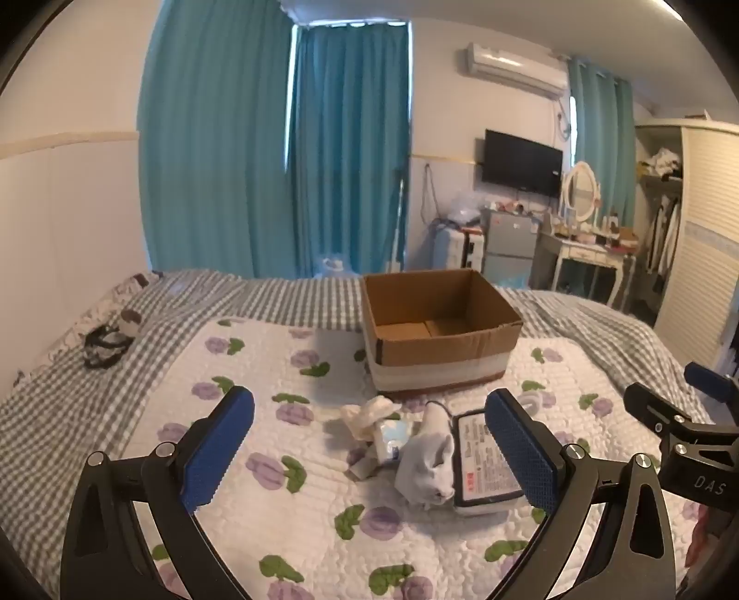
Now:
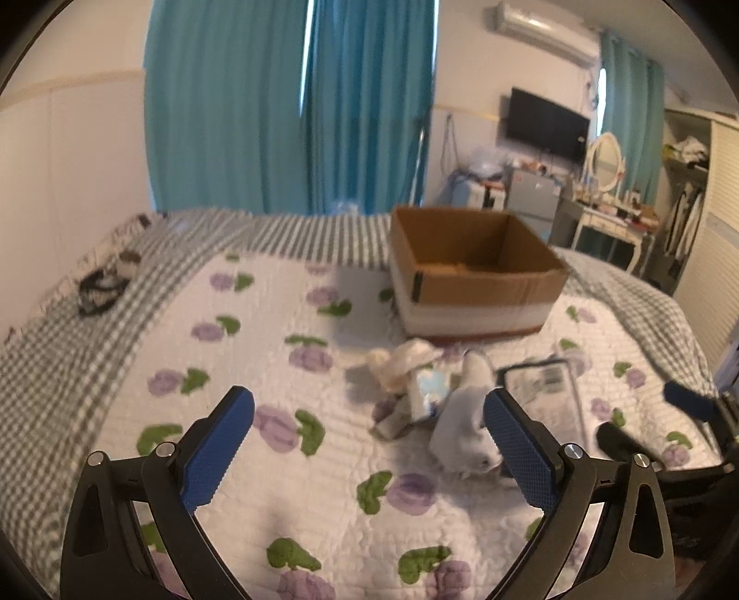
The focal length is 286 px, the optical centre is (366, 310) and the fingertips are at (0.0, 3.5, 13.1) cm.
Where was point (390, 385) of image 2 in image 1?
[359, 435]
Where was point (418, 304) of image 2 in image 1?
[381, 366]
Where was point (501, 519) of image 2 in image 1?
[461, 543]
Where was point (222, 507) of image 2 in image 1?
[222, 529]
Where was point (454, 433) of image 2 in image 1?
[411, 472]
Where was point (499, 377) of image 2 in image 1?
[454, 423]
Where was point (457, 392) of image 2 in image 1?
[414, 438]
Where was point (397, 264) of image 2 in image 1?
[366, 329]
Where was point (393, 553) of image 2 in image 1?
[364, 570]
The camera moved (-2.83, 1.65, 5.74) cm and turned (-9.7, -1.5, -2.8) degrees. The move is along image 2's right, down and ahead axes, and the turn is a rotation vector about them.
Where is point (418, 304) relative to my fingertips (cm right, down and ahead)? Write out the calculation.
In image 1: (381, 366)
Lens distortion: small
Without the rotation = (381, 366) rotated by (9.7, 1.5, 2.8) degrees = (387, 318)
Shift in x = 387 - 418 = -31 px
Pixels from centre = 387 - 366 = 21 px
Depth = (focal length * move right - pixels from centre * move ahead) / shift = (286 * (-2.83) - 21 * 5.74) / (-31) = (-809.38 - 120.54) / (-31) = -929.92 / (-31) = 30.0 cm
Right of the camera = (x - centre x) * depth / focal length = (418 - 366) * 30.0 / 286 = 5.5 cm
Down from the camera = (y - centre y) * depth / focal length = (304 - 310) * 30.0 / 286 = -0.6 cm
From the fingertips = (right, down, depth) - fingertips = (5.5, -0.6, 30.0) - (0.0, 3.5, 13.1) = (5.5, -4.1, 16.9) cm
Is that point where the fingertips would close? no
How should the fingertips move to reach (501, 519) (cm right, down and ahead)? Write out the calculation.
In image 1: (461, 543)
Lens distortion: too large to triangulate
Depth by eye: about 18.0 cm
Right of the camera: about 11.9 cm
Down from the camera: about 18.5 cm
From the fingertips = (right, down, depth) - fingertips = (11.9, 18.5, 18.0) - (0.0, 3.5, 13.1) = (11.9, 15.0, 4.9) cm
Is that point where the fingertips would close? no
